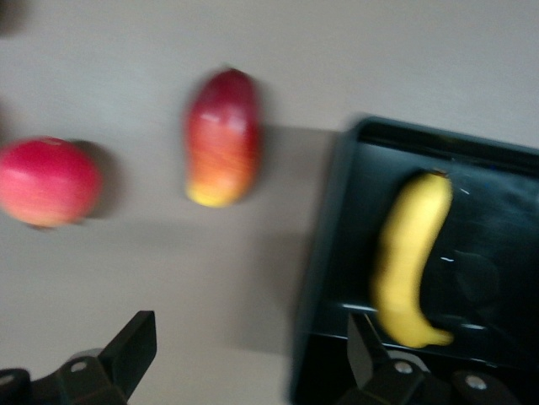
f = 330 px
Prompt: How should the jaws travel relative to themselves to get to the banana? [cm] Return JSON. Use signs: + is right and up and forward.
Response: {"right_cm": 14.3, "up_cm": 4.7, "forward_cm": 13.4}

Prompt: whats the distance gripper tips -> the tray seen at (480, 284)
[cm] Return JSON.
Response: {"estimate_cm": 30.4}

